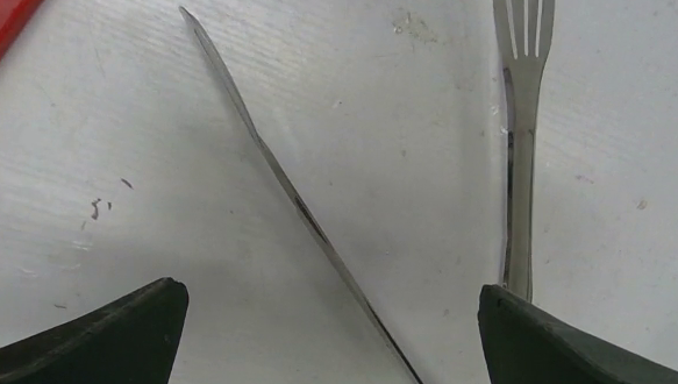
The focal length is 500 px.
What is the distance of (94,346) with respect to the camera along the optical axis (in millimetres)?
95

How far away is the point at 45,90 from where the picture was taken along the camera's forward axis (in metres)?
0.20

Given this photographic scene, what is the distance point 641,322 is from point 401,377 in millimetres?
148

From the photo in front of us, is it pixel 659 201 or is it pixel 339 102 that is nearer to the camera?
pixel 339 102

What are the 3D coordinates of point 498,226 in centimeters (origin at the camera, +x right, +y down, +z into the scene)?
(8.0, 1.7, 25.1)

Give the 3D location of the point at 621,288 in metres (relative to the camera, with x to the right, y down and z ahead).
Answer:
(0.159, 0.054, 0.276)

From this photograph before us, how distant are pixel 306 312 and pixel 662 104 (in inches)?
8.35

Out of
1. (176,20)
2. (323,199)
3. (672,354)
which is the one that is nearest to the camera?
(176,20)

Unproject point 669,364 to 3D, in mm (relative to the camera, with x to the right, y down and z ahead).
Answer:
(201, 105, 294)

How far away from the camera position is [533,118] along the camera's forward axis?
0.25 metres

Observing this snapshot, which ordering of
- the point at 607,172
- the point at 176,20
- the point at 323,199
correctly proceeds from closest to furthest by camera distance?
the point at 176,20
the point at 323,199
the point at 607,172

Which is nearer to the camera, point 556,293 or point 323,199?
point 323,199

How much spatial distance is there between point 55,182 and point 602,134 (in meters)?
0.26

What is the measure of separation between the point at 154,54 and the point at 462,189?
0.487 ft

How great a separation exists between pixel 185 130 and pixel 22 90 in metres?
0.06

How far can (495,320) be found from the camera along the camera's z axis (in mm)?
125

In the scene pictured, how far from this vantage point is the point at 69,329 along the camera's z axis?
0.10 metres

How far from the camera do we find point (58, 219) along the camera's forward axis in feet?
0.67

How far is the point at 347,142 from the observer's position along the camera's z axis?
227mm

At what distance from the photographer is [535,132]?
9.73 inches

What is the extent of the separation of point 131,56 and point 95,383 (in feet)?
0.47

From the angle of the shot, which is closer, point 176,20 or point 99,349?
point 99,349

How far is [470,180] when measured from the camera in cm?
24.4
